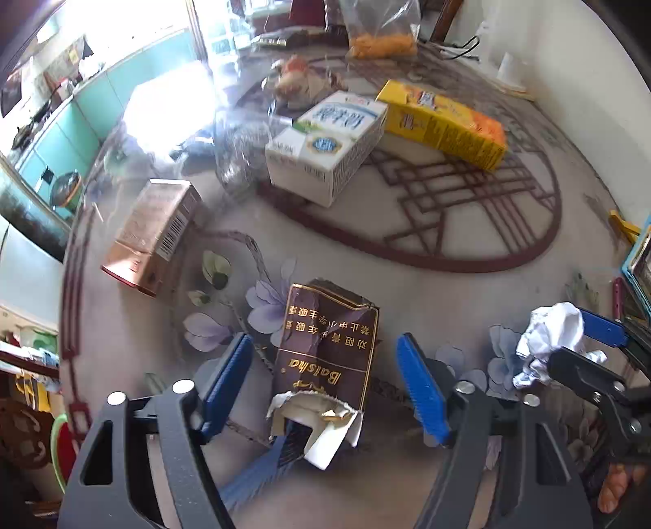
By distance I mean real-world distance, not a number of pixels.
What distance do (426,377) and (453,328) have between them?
7.8 centimetres

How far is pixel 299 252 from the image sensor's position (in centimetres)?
16.4

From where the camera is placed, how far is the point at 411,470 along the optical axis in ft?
0.357

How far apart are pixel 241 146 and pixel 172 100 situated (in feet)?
0.966

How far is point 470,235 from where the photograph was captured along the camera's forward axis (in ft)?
0.555

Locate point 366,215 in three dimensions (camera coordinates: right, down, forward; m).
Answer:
(0.029, -0.042, 0.175)

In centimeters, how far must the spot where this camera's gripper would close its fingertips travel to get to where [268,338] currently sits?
3.6

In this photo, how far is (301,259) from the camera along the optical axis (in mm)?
161

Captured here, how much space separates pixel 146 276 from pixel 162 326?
0.118ft

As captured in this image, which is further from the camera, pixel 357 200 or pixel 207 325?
pixel 357 200

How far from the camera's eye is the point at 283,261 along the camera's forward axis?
6.35 inches

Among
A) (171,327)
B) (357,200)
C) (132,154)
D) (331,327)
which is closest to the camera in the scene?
(331,327)

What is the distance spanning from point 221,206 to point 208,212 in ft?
0.041

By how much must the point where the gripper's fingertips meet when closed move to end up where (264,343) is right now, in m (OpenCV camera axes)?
(-0.036, 0.006, 0.011)

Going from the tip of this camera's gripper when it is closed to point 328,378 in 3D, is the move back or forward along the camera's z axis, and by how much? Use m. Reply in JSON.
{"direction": "back", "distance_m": 0.029}

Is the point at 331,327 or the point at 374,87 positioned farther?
the point at 374,87

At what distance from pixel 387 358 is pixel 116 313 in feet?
0.670

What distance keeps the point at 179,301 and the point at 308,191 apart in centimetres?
11.8

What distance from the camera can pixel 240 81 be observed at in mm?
278

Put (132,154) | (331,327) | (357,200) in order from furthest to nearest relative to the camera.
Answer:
(132,154) > (357,200) > (331,327)

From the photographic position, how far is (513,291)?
0.496ft

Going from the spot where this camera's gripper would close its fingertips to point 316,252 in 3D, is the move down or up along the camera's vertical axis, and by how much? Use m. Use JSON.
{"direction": "up", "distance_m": 0.049}

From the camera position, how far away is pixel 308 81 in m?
0.197

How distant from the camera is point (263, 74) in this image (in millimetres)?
285

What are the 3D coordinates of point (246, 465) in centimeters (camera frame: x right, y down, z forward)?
(-4.7, 11.4, 11.1)

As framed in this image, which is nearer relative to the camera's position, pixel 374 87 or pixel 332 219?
pixel 332 219

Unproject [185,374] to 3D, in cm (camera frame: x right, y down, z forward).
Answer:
(-8.9, 6.4, 13.2)
